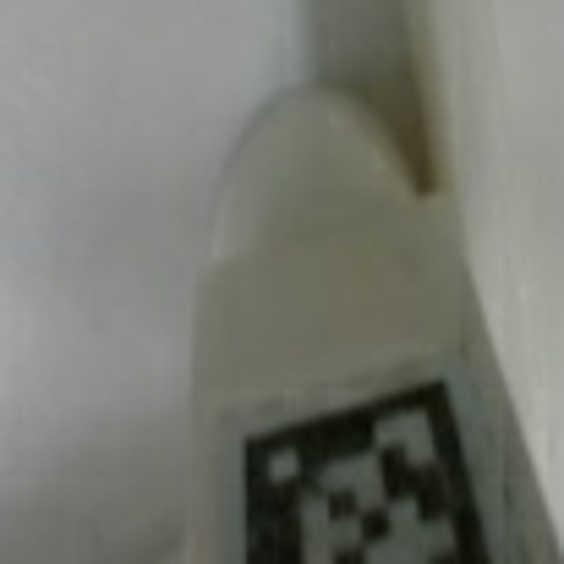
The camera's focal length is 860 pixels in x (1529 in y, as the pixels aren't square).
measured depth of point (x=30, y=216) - 0.130 m
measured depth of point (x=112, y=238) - 0.132 m
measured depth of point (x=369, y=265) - 0.103 m
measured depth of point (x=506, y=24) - 0.100 m
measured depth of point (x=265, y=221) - 0.120 m
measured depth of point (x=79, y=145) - 0.128 m
